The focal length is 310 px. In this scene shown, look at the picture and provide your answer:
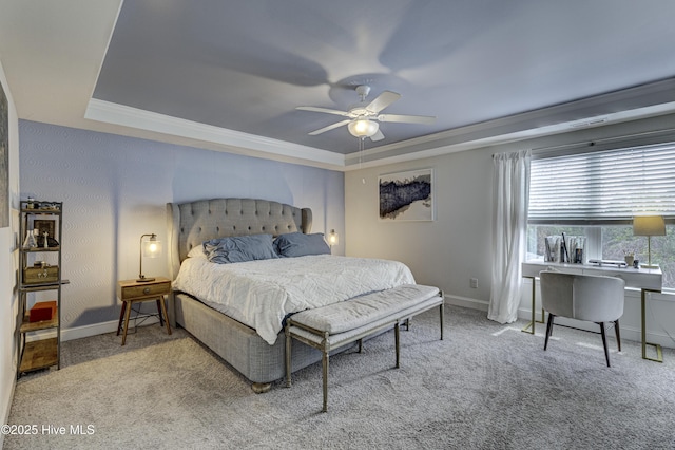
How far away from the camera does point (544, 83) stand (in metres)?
2.80

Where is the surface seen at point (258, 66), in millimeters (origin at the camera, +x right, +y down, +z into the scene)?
(-608, -1229, 2434)

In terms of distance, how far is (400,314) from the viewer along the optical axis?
107 inches

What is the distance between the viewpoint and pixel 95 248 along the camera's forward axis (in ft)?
11.3

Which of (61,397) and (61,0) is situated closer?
(61,0)

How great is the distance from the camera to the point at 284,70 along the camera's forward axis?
2.50 metres

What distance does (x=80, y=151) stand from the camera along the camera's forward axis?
11.0ft

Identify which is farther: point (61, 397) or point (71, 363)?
point (71, 363)

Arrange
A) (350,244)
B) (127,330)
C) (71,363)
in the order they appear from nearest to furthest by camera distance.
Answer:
(71,363) < (127,330) < (350,244)

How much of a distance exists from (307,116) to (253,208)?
170cm

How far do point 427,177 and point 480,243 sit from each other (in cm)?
126

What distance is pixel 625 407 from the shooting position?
2.12 m

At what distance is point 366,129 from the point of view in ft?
9.20

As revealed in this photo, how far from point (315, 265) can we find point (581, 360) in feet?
8.53

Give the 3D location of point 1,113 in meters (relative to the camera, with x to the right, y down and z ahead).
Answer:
(-1.97, -0.65, 1.84)

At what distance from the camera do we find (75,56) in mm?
1916

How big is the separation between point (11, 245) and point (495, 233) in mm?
4826

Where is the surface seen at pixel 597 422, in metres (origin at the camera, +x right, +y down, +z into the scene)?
(1.62, 1.23, 1.96)

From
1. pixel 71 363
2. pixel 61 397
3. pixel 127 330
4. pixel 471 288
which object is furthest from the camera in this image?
pixel 471 288

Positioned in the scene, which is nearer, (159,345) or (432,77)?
(432,77)

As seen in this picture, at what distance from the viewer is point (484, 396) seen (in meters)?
2.24

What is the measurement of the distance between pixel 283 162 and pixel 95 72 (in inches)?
123

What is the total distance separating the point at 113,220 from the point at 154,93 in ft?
5.16
